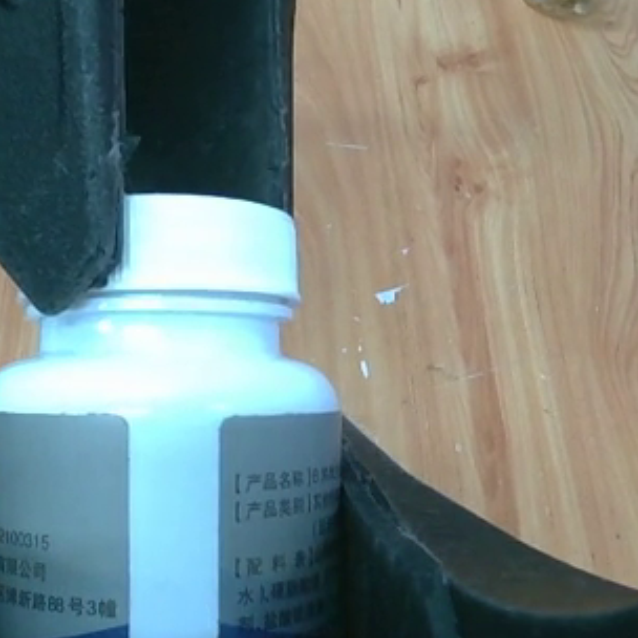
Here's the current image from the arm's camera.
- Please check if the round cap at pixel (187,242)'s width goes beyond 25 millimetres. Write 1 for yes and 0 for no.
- 0
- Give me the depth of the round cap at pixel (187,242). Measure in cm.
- approximately 10 centimetres
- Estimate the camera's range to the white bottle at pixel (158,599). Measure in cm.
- approximately 9 centimetres
